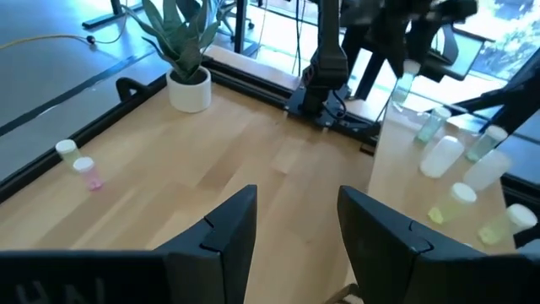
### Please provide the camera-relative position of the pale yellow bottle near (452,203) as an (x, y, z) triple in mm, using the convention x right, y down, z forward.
(217, 59, 326)

